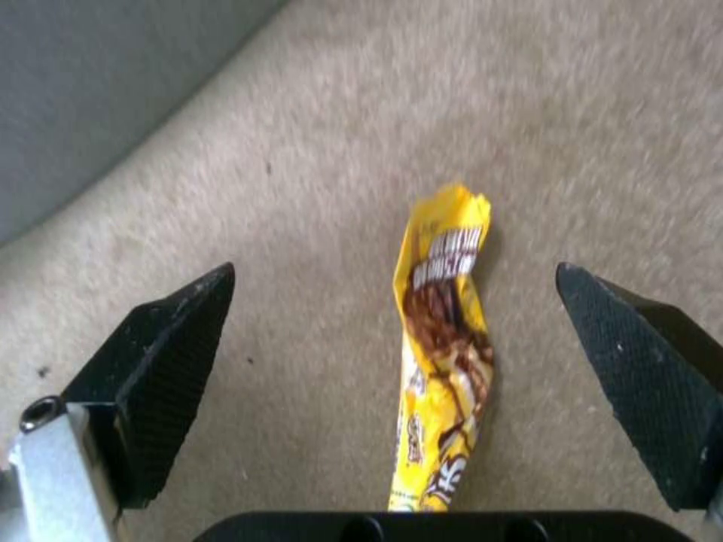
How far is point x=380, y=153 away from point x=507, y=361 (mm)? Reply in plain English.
The Euclidean distance from point x=380, y=153 to point x=507, y=361 measures 162 mm.
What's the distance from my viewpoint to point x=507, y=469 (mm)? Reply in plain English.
The scene depth at point x=507, y=469 is 221 mm.
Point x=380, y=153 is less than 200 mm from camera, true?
No.
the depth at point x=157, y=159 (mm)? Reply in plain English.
By my estimate, point x=157, y=159 is 407 mm from the camera.
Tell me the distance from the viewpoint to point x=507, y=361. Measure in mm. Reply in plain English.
In camera coordinates, point x=507, y=361 has a depth of 236 mm.
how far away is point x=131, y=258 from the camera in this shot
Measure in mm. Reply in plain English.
In this image, the depth of point x=131, y=258 is roughly 385 mm.
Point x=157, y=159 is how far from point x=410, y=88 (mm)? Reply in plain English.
A string stretched from point x=410, y=88 to point x=157, y=159 would measure 284 mm.
